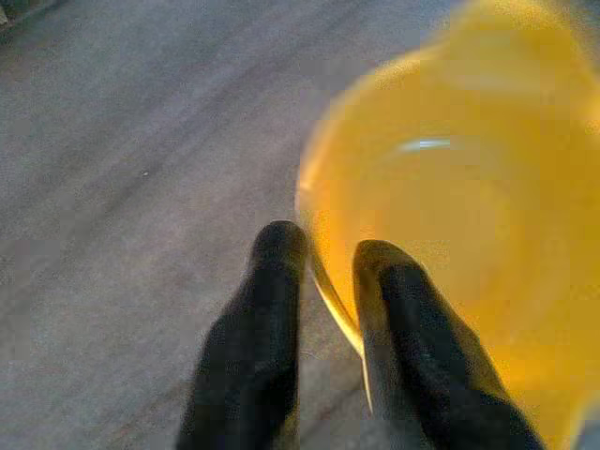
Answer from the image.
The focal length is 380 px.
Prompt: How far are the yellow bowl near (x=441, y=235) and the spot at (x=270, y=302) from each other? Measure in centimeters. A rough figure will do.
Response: Close to 11 centimeters.

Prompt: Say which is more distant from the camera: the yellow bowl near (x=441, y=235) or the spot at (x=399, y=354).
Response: The yellow bowl near (x=441, y=235) is the farther one.

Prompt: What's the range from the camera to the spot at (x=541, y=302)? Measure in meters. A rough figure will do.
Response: Close to 0.15 meters.

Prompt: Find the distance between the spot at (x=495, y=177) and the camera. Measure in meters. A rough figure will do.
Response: Around 0.16 meters.

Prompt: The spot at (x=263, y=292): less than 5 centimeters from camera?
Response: Nope

